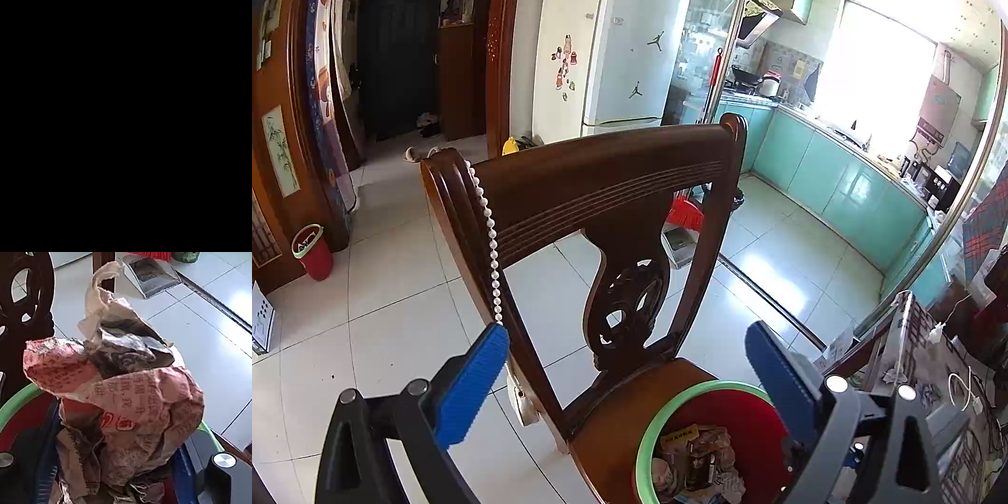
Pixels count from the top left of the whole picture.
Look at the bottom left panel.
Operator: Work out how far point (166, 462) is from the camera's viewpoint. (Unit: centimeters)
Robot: 9.1cm
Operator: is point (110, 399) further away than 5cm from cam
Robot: Yep
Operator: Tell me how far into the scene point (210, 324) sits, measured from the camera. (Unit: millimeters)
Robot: 1325mm
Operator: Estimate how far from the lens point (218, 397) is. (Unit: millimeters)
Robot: 1106mm
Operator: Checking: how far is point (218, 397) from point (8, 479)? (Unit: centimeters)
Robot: 111.1cm
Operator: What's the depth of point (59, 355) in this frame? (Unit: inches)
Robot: 3.5in
